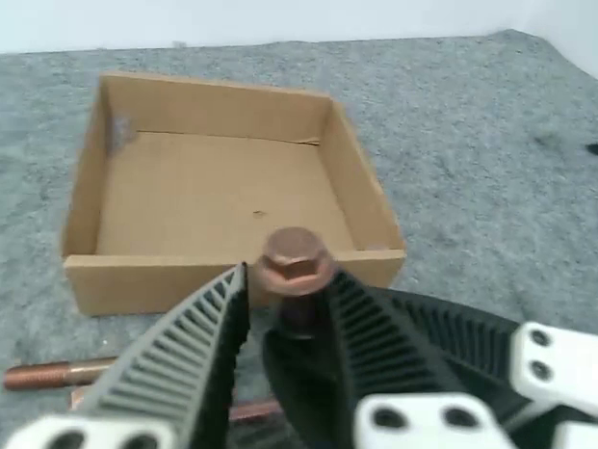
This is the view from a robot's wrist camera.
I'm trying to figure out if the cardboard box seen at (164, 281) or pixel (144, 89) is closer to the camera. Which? the cardboard box seen at (164, 281)
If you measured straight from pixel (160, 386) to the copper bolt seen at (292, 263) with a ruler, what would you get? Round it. 4 centimeters
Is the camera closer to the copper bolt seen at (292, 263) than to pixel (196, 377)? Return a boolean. false
